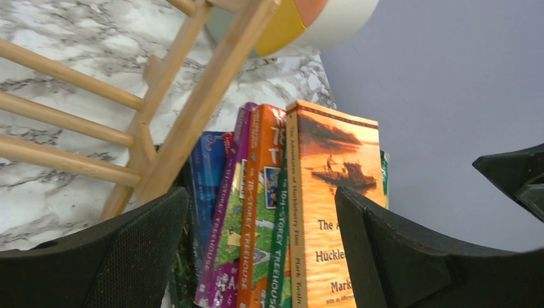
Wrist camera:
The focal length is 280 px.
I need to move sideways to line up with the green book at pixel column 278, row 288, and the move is 10 millimetres right.
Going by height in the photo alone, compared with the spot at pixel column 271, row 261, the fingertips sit higher.
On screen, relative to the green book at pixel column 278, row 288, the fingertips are higher.
